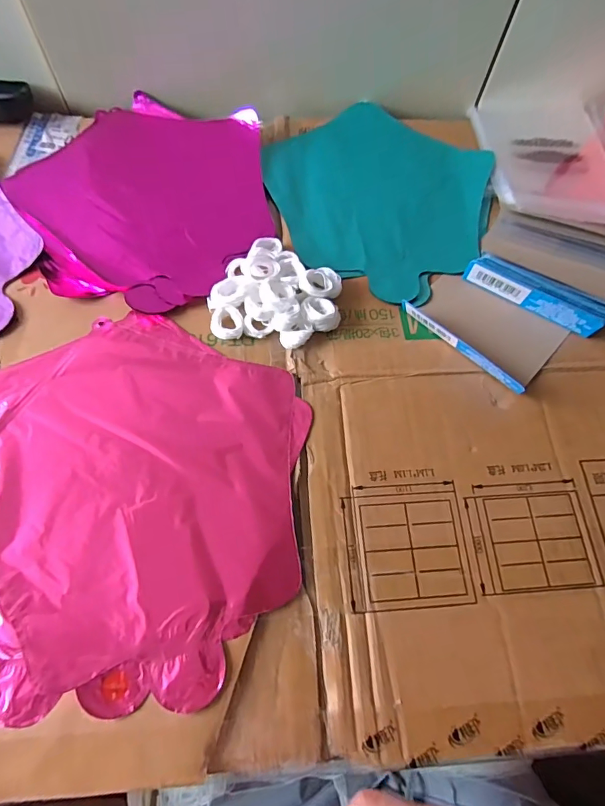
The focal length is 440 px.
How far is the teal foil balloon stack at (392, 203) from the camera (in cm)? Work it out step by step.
Edges: (261, 155), (481, 244)
True size ≈ 23.3 cm
Apparent size = √((481 − 261)² + (244 − 155)²) = 237 px
Depth = focal length × true size ÷ apparent size = 440 × 23.3 ÷ 237 = 43.3 cm
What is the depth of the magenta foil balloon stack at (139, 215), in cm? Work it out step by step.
Edges: (29, 226), (253, 114)
True size ≈ 23.8 cm
Apparent size = √((253 − 29)² + (226 − 114)²) = 250 px
Depth = focal length × true size ÷ apparent size = 440 × 23.8 ÷ 250 = 41.9 cm
